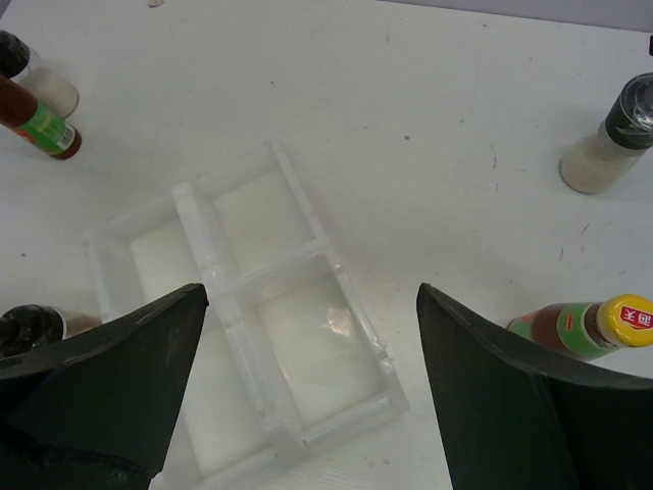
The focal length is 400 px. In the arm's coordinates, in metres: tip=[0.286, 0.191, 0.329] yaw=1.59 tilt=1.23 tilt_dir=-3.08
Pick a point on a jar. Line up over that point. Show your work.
Jar: pixel (582, 331)
Where the gripper would land: (359, 360)
Offset right in the image ≈ 0.167 m
Offset up in the image ≈ 0.008 m
Image right, in the arm's axes = (cos(yaw), sin(yaw)) = (cos(1.59), sin(1.59)) = (-0.019, 1.000)
Image up, in the arm's axes = (-sin(yaw), cos(yaw)) = (-1.000, -0.019)
Move = offset right × image right + offset up × image up = 0.167 × (-0.019, 1.000) + 0.008 × (-1.000, -0.019) = (-0.011, 0.167) m
New position = tip + move = (0.286, 0.191) + (-0.011, 0.167) = (0.275, 0.358) m
Length of the move = √((-0.011)² + 0.167²) = 0.167 m
Lined up to begin with (within 0.02 m)? 0.167 ≥ 0.02, so no
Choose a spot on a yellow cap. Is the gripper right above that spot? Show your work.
Yellow cap: pixel (624, 316)
Where the gripper would land: (359, 360)
Offset right in the image ≈ 0.176 m
Offset up in the image ≈ 0.011 m
Image right, in the arm's axes = (cos(yaw), sin(yaw)) = (cos(1.59), sin(1.59)) = (-0.019, 1.000)
Image up, in the arm's axes = (-sin(yaw), cos(yaw)) = (-1.000, -0.019)
Move = offset right × image right + offset up × image up = 0.176 × (-0.019, 1.000) + 0.011 × (-1.000, -0.019) = (-0.014, 0.176) m
New position = tip + move = (0.286, 0.191) + (-0.014, 0.176) = (0.272, 0.367) m
Length of the move = √((-0.014)² + 0.176²) = 0.177 m
Lined up (within 0.02 m)? 0.177 ≥ 0.02, so no
